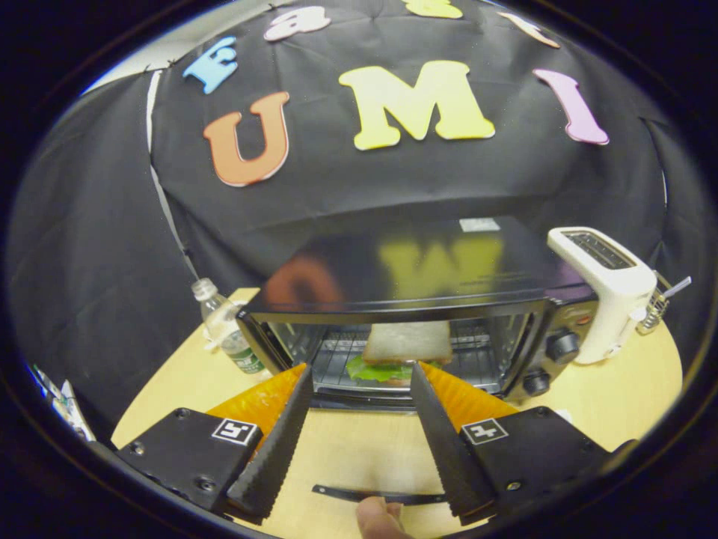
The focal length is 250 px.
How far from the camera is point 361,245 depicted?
322mm

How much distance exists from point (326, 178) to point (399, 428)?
62.0 cm

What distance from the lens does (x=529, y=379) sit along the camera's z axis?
0.598 feet

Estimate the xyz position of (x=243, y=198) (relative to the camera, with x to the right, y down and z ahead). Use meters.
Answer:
(-0.354, -0.251, 0.648)

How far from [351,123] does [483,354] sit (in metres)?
0.621

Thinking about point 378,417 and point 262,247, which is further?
point 262,247

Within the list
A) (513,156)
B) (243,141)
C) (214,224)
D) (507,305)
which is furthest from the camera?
(214,224)

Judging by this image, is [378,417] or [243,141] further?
[243,141]

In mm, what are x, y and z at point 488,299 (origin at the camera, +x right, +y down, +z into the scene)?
(97, 25, 162)

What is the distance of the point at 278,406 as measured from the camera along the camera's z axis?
0.297ft

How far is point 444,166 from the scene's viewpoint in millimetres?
506

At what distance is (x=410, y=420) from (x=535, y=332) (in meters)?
0.190

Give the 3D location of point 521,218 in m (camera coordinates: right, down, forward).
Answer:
(0.418, -0.152, 0.500)

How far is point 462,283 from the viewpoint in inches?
7.42

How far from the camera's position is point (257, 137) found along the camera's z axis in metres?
0.552

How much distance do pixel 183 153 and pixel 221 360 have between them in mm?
806

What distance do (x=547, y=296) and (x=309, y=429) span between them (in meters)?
0.324

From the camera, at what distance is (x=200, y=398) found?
1.000 ft

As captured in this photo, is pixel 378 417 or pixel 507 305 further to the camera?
pixel 378 417

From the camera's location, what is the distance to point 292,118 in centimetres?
51.3

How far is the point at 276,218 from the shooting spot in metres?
0.662

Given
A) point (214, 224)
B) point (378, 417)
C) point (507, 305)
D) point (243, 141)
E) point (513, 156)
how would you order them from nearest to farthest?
point (507, 305) < point (378, 417) < point (513, 156) < point (243, 141) < point (214, 224)

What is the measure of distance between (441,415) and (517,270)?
0.550ft
